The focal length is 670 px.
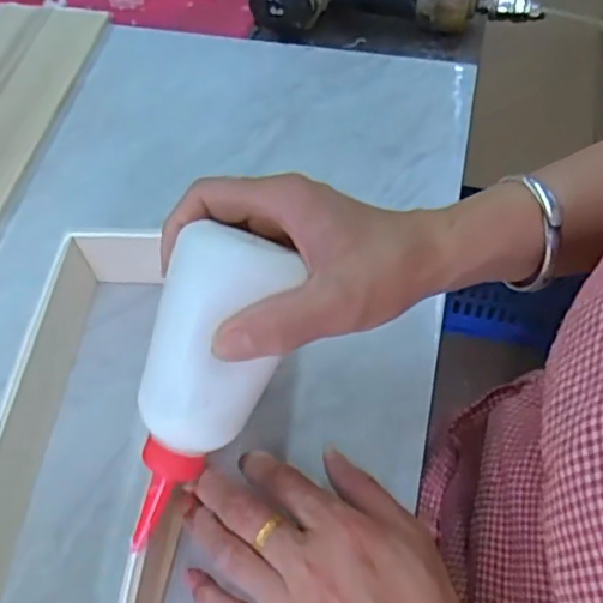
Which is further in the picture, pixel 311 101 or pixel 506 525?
pixel 311 101

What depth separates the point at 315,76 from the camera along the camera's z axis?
0.572 meters

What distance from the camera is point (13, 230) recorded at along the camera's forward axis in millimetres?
500

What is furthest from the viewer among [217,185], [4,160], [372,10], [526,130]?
[526,130]

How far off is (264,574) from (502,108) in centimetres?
77.7

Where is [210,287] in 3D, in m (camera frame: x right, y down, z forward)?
(-0.039, -0.007, 0.290)

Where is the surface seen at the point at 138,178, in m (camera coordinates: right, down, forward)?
(-0.130, -0.099, 0.530)

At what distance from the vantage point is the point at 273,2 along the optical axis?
583 millimetres

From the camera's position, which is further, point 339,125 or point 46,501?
point 339,125

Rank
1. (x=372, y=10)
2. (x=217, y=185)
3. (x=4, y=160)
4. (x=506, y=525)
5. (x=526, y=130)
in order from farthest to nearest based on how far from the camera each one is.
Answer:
(x=526, y=130)
(x=372, y=10)
(x=4, y=160)
(x=506, y=525)
(x=217, y=185)

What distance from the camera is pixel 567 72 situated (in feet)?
3.016

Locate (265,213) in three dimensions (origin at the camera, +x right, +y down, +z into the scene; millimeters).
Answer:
(-17, -41, 310)

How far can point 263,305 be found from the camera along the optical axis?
0.290 meters

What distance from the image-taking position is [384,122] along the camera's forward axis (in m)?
0.545

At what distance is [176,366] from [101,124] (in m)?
0.349

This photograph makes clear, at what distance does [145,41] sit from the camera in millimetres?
608

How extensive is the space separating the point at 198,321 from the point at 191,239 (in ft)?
0.128

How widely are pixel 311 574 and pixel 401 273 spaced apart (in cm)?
14.8

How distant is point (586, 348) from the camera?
0.237 meters

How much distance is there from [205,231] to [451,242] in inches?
4.58

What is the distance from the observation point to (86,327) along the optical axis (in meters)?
0.457

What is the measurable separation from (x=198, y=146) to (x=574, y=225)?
0.317 m
